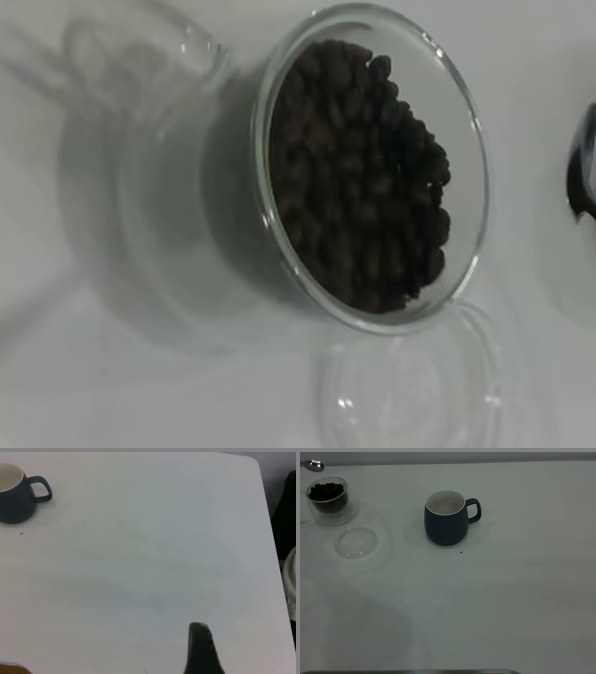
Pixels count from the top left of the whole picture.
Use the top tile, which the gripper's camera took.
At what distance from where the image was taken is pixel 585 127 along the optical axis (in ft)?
1.521

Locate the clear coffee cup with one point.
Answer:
(191, 191)

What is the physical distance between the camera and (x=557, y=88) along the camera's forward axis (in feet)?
1.485

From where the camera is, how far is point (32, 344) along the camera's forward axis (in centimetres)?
28.1

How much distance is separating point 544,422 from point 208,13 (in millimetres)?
229

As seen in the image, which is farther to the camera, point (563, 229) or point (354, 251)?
point (563, 229)

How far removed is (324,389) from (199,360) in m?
0.053

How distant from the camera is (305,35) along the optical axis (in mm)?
247

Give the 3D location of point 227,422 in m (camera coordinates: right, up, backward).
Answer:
(-0.023, -0.065, -0.318)

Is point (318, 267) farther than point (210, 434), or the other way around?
point (210, 434)

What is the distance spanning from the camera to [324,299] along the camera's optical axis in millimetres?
239

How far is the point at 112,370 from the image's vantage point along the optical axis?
0.295 m

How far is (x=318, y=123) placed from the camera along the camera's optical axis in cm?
25.4

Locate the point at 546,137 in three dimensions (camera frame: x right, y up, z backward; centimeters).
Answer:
(11.6, 4.0, -44.3)

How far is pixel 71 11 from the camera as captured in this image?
299mm

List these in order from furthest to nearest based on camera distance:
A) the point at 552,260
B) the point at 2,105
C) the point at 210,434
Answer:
the point at 552,260
the point at 210,434
the point at 2,105

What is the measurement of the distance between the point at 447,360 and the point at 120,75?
17.1 centimetres

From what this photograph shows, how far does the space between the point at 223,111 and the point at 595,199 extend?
0.859 feet
